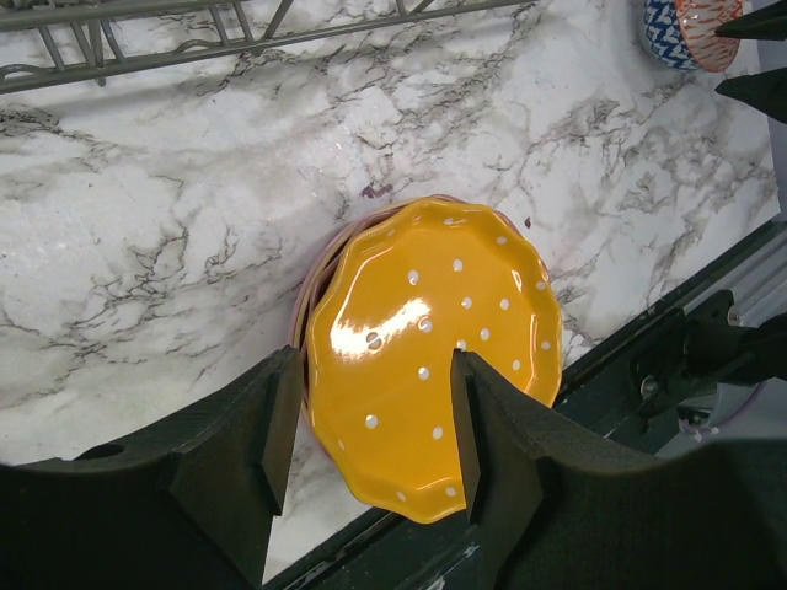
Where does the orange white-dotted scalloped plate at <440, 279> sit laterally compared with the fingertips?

right: 3.4 cm

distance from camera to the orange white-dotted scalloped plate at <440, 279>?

~30.7 cm

